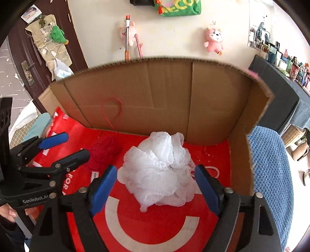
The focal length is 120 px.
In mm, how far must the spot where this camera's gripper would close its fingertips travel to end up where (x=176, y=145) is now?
33

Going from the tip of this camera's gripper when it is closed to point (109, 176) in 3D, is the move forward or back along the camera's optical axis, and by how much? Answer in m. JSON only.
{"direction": "back", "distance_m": 0.035}

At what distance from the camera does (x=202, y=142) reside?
0.606ft

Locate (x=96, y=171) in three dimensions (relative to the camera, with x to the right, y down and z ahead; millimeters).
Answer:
(-98, 60, 174)

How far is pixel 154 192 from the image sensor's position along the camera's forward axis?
0.111m

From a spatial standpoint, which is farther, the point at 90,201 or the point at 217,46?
the point at 217,46

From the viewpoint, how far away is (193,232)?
0.114 m

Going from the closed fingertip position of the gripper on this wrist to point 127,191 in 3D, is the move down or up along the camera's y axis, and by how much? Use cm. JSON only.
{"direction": "down", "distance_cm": 4.9}

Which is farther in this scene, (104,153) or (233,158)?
(104,153)

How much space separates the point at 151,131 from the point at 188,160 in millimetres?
87

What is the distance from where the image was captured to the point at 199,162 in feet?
0.575

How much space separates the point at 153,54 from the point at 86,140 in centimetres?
103.6

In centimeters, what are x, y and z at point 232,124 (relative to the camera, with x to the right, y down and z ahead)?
(10.5, -1.4, 13.6)

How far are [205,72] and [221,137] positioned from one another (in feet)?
0.356

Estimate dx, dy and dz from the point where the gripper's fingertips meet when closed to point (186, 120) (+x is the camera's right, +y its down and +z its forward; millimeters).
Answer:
(42, -56, 30)

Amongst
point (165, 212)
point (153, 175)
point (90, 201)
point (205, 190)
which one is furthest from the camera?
point (165, 212)

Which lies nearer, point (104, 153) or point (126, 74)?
point (126, 74)

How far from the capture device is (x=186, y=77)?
108mm

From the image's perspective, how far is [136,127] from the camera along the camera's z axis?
0.203 m

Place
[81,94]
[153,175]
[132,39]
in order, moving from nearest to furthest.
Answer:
[153,175], [81,94], [132,39]

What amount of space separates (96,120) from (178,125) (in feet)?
0.526

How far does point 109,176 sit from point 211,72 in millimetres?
135

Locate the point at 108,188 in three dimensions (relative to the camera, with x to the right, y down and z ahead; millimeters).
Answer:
(-40, 46, 88)

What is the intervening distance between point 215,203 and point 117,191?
5.71 inches

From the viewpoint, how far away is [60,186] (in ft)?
0.237

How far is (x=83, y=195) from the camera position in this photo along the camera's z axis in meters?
0.062

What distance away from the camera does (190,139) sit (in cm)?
18.8
